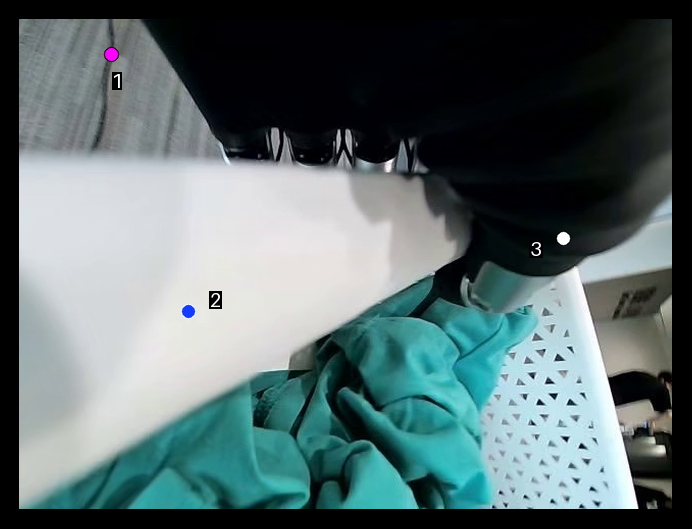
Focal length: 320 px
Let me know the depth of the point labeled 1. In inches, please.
25.4 inches.

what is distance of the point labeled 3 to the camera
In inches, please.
2.9 inches.

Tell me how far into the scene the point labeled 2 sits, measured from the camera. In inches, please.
2.0 inches.

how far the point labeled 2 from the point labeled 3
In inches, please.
3.1 inches.

